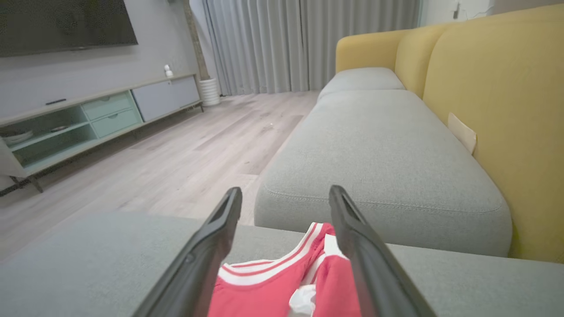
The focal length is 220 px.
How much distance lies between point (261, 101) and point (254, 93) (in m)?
0.70

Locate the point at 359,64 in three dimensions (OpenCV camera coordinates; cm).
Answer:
(83.9, -121.3, 233.1)

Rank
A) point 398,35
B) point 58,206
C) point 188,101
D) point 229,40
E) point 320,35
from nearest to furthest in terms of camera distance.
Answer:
point 58,206, point 398,35, point 188,101, point 320,35, point 229,40

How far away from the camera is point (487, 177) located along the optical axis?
1.562ft

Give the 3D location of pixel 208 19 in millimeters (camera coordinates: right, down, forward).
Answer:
(-1148, -2456, 3325)

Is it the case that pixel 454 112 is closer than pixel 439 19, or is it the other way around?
pixel 454 112

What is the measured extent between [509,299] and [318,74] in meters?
3.52

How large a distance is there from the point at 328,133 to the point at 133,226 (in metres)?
0.59

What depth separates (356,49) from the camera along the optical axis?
228.3 cm

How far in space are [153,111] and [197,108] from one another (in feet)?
3.45

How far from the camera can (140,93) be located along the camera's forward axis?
2.05m

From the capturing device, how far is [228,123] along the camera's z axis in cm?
230.6

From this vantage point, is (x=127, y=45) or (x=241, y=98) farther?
(x=241, y=98)

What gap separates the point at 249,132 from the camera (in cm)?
198.5

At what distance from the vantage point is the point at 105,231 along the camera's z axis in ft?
1.37

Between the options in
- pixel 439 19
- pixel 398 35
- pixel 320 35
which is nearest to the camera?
pixel 439 19

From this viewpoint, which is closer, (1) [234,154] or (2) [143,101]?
(1) [234,154]

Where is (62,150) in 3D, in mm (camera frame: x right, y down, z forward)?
(-1678, -195, 1593)

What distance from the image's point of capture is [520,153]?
42.8 centimetres

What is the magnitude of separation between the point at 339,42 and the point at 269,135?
1.44 m

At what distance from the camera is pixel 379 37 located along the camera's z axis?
2.15 m

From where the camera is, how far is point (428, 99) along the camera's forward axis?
1087 mm

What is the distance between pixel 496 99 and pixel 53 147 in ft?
8.12
